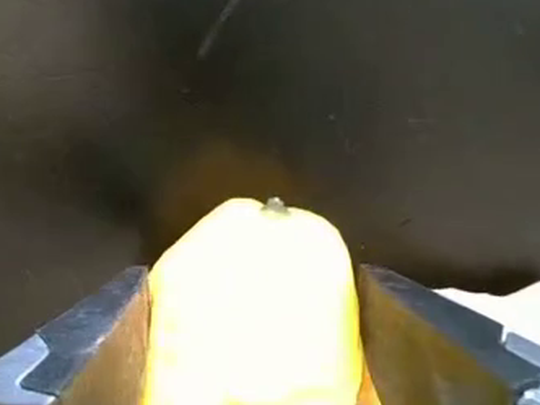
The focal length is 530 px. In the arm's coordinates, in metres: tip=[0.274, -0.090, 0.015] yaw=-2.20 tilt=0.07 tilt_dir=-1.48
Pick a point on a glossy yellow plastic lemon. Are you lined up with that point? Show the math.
Glossy yellow plastic lemon: at (251, 330)
Spot straight below the gripper: (266, 288)
Gap right in the image ~ -0.004 m
Gap up in the image ~ -0.002 m
Image right, in the arm's axes = (cos(yaw), sin(yaw)) = (cos(-2.20), sin(-2.20)) = (-0.589, -0.808)
Image up, in the arm's axes = (-sin(yaw), cos(yaw)) = (0.808, -0.589)
Move = gap right * image right + gap up * image up = -0.004 * (-0.589, -0.808) + (-0.002) * (0.808, -0.589) = (0.001, 0.004) m
Goal = tip + move = (0.274, -0.090) + (0.001, 0.004) = (0.275, -0.086) m
Length of the move = sqrt(0.001**2 + 0.004**2) = 0.004 m
Lined up (within 0.02 m)? 0.004 < 0.02, so yes
